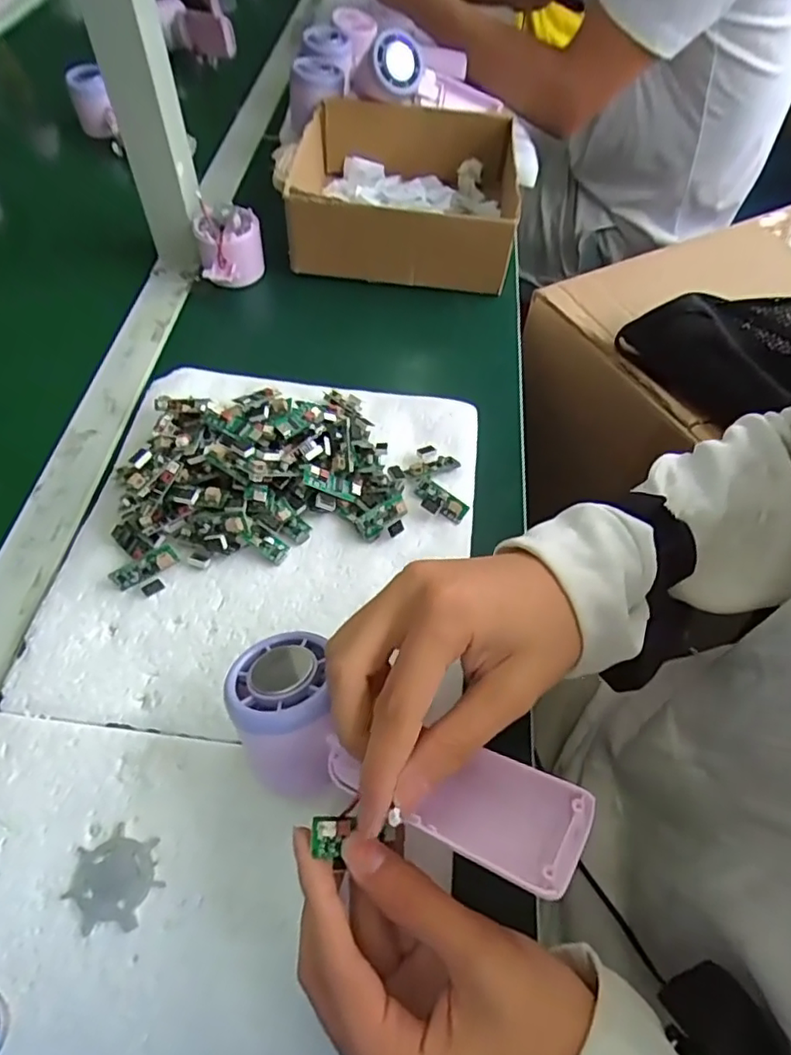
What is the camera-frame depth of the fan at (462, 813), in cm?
26.6
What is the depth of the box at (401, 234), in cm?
59.7
